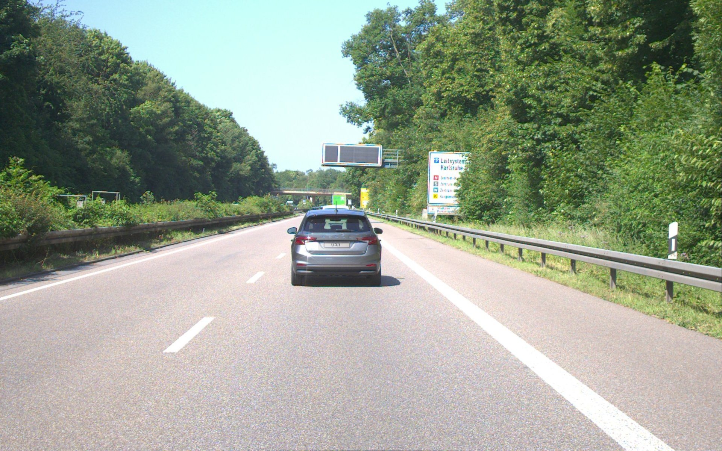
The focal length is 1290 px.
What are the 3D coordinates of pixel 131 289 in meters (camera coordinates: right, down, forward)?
(-4.10, 1.24, 23.20)

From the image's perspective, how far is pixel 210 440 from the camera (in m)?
8.49

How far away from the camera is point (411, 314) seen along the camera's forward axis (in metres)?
18.7

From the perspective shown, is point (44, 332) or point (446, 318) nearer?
point (44, 332)

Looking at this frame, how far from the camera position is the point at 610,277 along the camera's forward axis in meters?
26.9

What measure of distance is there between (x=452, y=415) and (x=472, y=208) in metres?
57.8

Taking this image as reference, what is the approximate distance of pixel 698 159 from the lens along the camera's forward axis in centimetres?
2457

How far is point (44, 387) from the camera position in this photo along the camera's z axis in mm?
10821

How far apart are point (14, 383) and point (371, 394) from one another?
122 inches

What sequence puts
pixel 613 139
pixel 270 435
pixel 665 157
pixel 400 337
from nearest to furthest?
pixel 270 435 → pixel 400 337 → pixel 665 157 → pixel 613 139

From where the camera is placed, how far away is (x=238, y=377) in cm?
1157

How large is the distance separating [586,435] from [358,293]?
46.1 ft

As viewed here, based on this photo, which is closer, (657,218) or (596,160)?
(657,218)

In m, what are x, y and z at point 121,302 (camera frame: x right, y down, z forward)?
(-3.67, 1.26, 19.92)

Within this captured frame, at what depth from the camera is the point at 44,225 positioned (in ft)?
93.0

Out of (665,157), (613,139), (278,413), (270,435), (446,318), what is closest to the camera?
(270,435)

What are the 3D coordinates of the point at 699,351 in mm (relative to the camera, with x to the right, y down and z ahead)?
(3683, 1409, 13940)

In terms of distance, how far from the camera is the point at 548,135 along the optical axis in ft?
148

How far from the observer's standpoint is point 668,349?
1409 cm

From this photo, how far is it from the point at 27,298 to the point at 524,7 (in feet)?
98.6

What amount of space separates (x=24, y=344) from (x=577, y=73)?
34.2 metres

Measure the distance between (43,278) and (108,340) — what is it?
1201 cm

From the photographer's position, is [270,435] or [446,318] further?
[446,318]
